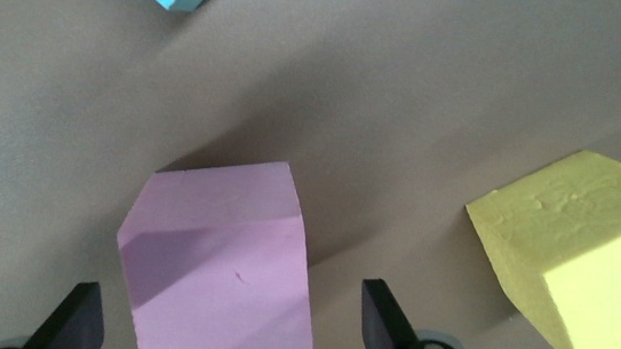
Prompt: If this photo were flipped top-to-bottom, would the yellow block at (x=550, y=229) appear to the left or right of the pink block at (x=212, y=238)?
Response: right

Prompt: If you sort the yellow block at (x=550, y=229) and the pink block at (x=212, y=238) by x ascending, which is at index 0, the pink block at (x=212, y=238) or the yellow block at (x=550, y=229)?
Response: the pink block

